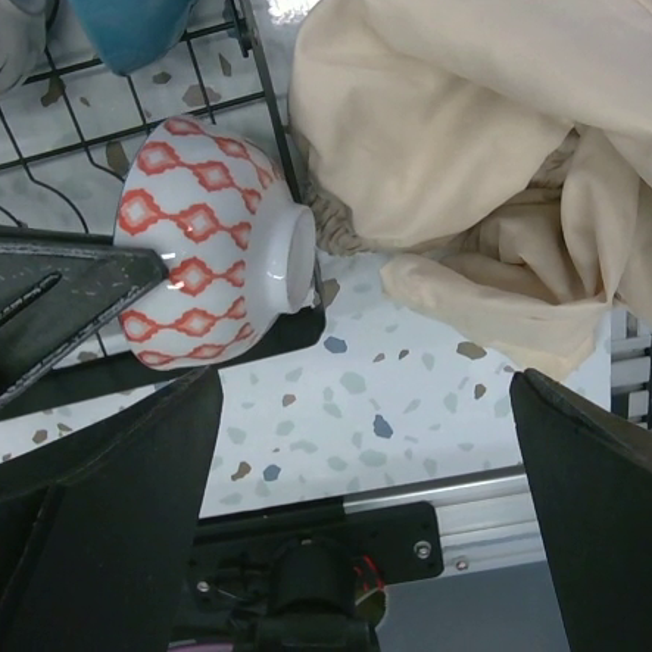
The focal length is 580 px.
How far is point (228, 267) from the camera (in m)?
0.226
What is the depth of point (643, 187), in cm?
26.9
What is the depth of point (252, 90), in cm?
32.5
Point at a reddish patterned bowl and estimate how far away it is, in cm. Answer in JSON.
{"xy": [205, 202], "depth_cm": 22.4}
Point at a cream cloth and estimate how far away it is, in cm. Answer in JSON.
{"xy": [643, 64], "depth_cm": 21.5}
